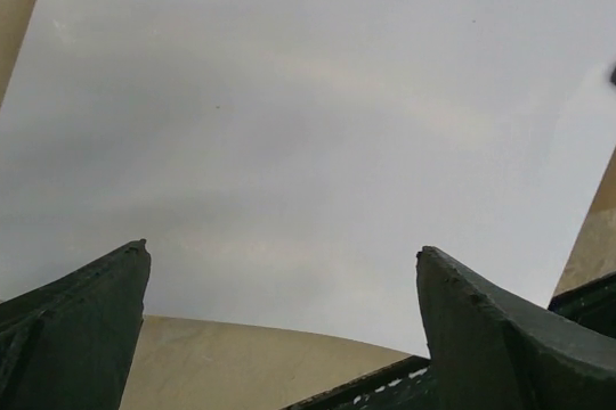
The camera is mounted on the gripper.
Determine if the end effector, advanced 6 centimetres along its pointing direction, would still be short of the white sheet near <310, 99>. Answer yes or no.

Yes

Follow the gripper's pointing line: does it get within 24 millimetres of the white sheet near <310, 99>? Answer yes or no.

No

